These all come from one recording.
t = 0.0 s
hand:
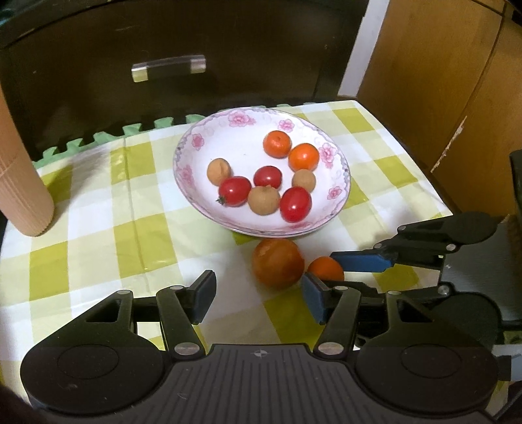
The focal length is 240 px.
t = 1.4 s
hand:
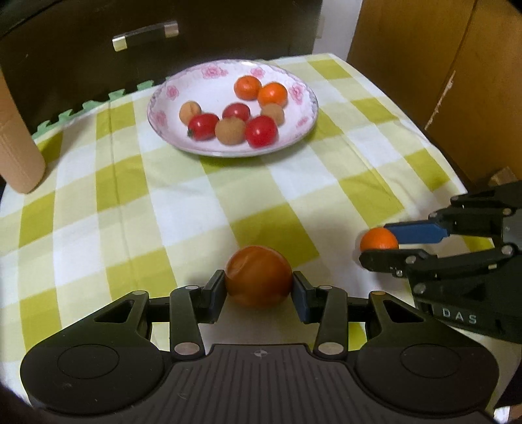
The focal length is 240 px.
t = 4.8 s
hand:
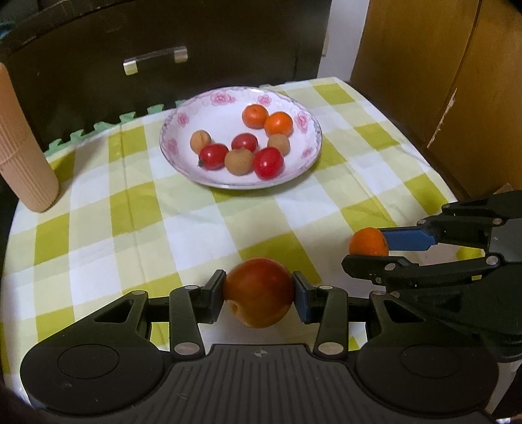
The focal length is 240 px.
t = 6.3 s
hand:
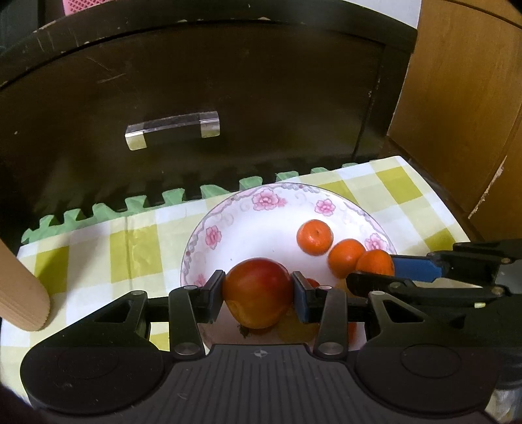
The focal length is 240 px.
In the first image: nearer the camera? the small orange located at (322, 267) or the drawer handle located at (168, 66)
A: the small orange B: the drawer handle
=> A
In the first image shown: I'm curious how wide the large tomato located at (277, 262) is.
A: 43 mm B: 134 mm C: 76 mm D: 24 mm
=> A
